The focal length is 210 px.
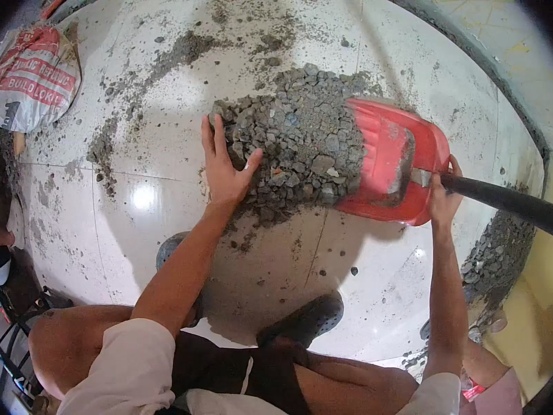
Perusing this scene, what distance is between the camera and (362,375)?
0.820 ft

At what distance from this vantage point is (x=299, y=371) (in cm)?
30.1

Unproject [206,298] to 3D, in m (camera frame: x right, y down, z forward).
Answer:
(-0.187, 0.242, 0.508)

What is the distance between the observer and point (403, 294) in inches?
21.36

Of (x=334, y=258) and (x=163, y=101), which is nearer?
(x=163, y=101)

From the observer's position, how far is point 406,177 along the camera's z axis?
1.389 feet

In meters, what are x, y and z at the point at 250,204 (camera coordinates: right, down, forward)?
(-0.053, -0.007, 0.430)

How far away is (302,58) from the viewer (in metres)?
0.354

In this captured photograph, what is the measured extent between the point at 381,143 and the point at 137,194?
22.02 inches

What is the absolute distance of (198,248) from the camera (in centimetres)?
32.0

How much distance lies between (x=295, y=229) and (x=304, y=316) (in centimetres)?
24.6

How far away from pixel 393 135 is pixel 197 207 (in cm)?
45.7

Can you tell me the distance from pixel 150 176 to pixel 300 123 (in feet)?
1.107

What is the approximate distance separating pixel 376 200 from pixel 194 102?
43.9cm

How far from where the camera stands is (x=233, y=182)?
1.157 feet

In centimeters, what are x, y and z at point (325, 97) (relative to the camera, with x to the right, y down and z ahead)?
(9.4, -21.2, 36.3)

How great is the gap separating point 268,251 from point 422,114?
50.7 cm

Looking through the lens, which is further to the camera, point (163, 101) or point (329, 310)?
point (329, 310)

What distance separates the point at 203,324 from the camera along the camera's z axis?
515mm

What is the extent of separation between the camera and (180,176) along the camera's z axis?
1.361 ft
